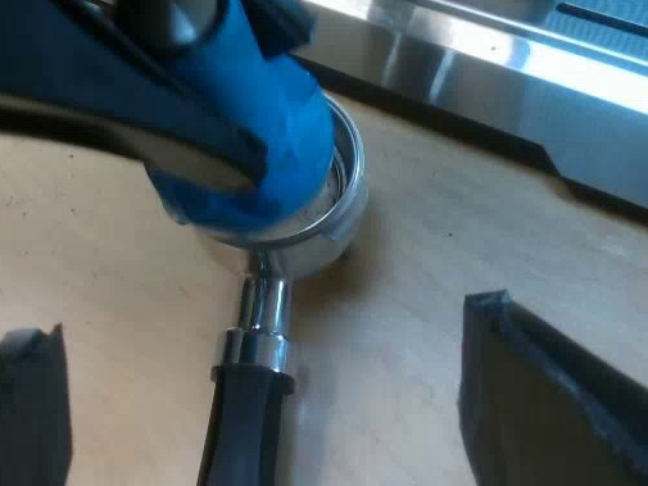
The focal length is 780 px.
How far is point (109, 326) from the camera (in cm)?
28.5
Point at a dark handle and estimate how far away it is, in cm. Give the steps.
Position in the image: (244, 421)
Edges: (209, 422), (279, 433)
Size in the image = sqrt((279 - 209)^2 + (433 - 422)^2) = 71 px
Actual size ≈ 2.0 cm
Depth = focal length * actual size / size in the image = 780 * 2.0 / 71 = 22.0 cm
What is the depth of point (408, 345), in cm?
26.6
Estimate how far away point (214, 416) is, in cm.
22.8
